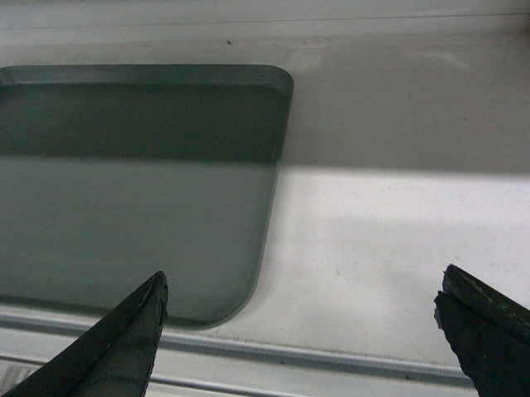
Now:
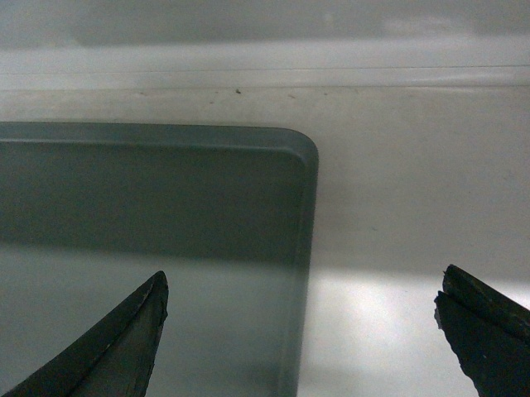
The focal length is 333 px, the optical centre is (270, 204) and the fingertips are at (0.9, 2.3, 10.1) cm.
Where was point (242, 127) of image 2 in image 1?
[230, 65]
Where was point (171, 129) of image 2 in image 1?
[167, 68]
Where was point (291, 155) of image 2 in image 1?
[271, 88]
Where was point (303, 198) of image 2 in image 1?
[279, 119]
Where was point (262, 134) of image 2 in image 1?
[247, 71]
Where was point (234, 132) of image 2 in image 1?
[224, 70]
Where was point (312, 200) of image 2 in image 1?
[286, 118]
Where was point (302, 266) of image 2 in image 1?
[275, 164]
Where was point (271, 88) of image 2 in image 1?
[257, 39]
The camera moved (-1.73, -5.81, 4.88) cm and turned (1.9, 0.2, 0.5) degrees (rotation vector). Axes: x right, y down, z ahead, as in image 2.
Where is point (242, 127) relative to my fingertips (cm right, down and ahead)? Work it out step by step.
In image 1: (230, 65)
Lens distortion: small
Corrected for the turn = (230, 65) rotated by (-1.9, -0.2, -0.5) degrees = (228, 78)
Parallax in y = 78 - 127 = -49 px
Pixels from centre = 78 - 204 = -126 px
Depth = (focal length * move down - pixels from centre * move ahead) / parallax = (333 * (-5.81) - (-126) * 4.88) / (-49) = (-1934.73 - (-614.88)) / (-49) = -1319.85 / (-49) = 26.9 cm
Right of the camera = (x - centre x) * depth / focal length = (242 - 270) * 26.9 / 333 = -2.3 cm
Down from the camera = (y - centre y) * depth / focal length = (127 - 204) * 26.9 / 333 = -6.2 cm
From the fingertips = (right, down, depth) - fingertips = (-2.3, -6.2, 26.9) - (0.9, 2.3, 10.1) = (-3.2, -8.5, 16.8) cm
If I closed now, would that point be between the fingertips? no
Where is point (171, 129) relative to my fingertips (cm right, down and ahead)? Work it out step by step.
In image 1: (167, 68)
Lens distortion: small
Corrected for the turn = (167, 68) rotated by (-1.9, -0.2, -0.5) degrees = (166, 81)
Parallax in y = 81 - 129 = -48 px
Pixels from centre = 81 - 204 = -123 px
Depth = (focal length * move down - pixels from centre * move ahead) / parallax = (333 * (-5.81) - (-123) * 4.88) / (-48) = (-1934.73 - (-600.24)) / (-48) = -1334.49 / (-48) = 27.8 cm
Right of the camera = (x - centre x) * depth / focal length = (171 - 270) * 27.8 / 333 = -8.3 cm
Down from the camera = (y - centre y) * depth / focal length = (129 - 204) * 27.8 / 333 = -6.3 cm
From the fingertips = (right, down, depth) - fingertips = (-8.3, -6.3, 27.8) - (0.9, 2.3, 10.1) = (-9.2, -8.6, 17.7) cm
If I closed now, would that point be between the fingertips? no
